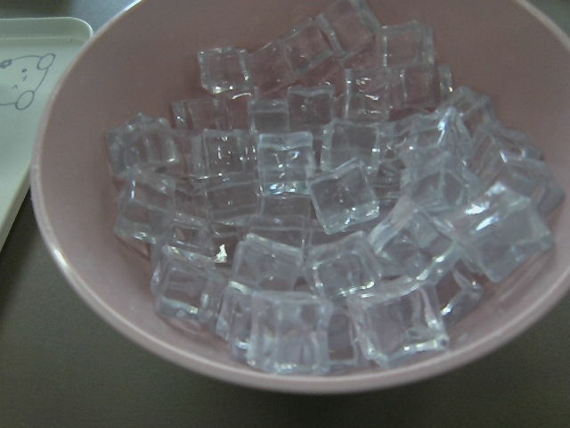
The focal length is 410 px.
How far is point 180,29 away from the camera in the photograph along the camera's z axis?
0.20m

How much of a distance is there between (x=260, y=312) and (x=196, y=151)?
92mm

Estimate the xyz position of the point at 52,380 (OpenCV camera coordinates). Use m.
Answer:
(-0.110, 0.077, 0.194)

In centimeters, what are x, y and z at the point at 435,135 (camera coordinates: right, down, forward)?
(5.9, -3.2, 16.4)

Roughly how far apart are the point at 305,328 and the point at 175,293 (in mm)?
55

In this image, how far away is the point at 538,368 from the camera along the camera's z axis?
0.18 metres

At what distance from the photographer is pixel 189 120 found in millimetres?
208

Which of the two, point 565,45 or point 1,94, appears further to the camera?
point 1,94

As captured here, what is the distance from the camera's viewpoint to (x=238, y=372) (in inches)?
4.02

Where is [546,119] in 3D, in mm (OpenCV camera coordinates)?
(105, -39, 166)

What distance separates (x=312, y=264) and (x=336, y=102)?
0.09 meters

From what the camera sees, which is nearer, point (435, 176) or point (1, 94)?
point (435, 176)

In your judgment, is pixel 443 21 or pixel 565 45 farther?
pixel 443 21

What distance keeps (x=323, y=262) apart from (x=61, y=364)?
0.14 metres

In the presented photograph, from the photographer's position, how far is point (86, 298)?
11.3 centimetres

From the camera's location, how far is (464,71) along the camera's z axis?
19.3 centimetres

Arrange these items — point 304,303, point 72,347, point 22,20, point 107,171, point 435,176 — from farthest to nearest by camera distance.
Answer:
point 22,20, point 72,347, point 107,171, point 435,176, point 304,303

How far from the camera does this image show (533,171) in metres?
0.15

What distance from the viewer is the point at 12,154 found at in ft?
0.84

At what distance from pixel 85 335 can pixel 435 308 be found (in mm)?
166

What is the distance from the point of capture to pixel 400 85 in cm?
19.8

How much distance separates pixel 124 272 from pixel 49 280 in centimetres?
8.7

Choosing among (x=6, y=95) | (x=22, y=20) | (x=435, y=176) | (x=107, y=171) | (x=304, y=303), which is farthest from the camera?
(x=22, y=20)
